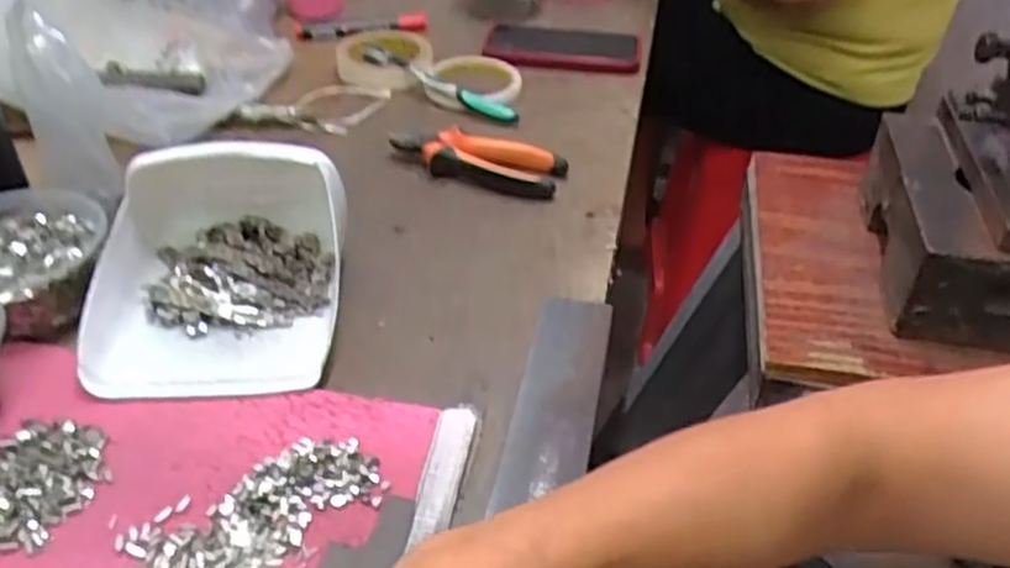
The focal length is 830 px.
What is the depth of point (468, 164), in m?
0.692
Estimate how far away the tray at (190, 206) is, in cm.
53.9
